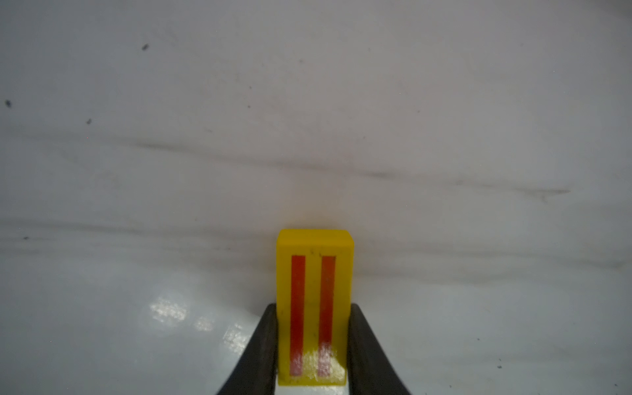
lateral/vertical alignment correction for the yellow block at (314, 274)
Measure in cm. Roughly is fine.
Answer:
Translate 0 centimeters to the right and 3 centimeters up.
